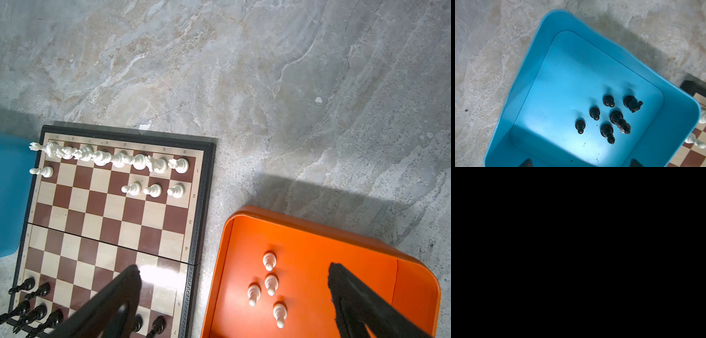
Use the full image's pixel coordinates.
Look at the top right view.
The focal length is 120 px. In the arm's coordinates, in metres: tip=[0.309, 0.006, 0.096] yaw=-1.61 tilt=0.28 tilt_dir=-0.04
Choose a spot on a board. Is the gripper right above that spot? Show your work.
Board: pixel (704, 161)
Going straight down, the gripper lands at: (579, 123)
Error right in the picture ≈ 0.195 m
Error up in the picture ≈ -0.058 m
Picture right, in the arm's axes = (cos(yaw), sin(yaw)) = (cos(-1.61), sin(-1.61)) = (-0.039, -0.999)
Picture up, in the arm's axes = (-sin(yaw), cos(yaw)) = (0.999, -0.039)
Move = error right × picture right + error up × picture up = 0.195 × (-0.039, -0.999) + (-0.058) × (0.999, -0.039) = (-0.066, -0.193) m
New position = tip + move = (0.309, 0.006) + (-0.066, -0.193) = (0.243, -0.187) m
Length of the move = √((-0.066)² + (-0.193)²) = 0.204 m
Lined up (within 0.02 m)? 0.204 ≥ 0.02, so no
